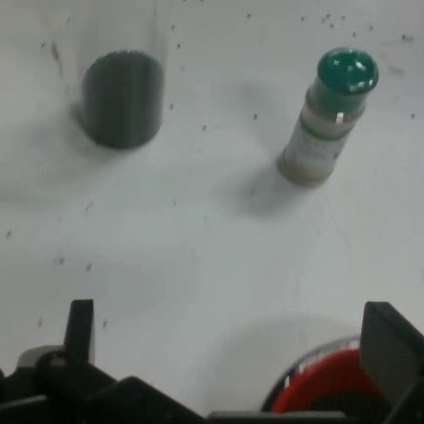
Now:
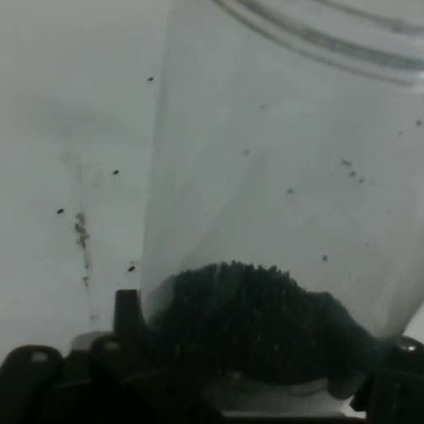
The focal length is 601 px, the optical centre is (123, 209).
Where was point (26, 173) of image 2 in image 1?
[20, 30]
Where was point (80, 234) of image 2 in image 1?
[54, 55]
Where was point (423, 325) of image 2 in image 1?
[224, 67]
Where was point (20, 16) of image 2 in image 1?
out of view
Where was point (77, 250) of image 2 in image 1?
[54, 63]
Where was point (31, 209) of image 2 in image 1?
[27, 47]
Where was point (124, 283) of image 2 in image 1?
[79, 74]
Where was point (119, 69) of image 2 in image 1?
out of view
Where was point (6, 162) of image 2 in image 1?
[9, 26]
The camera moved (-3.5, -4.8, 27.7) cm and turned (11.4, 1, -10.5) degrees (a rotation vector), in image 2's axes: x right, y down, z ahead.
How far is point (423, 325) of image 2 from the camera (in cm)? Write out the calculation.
Match in image 1: (224, 67)
Lens distortion: too large to triangulate
Depth: about 24.9 cm
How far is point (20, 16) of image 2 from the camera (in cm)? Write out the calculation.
Match in image 1: out of view, so can't triangulate
Depth: about 36.3 cm
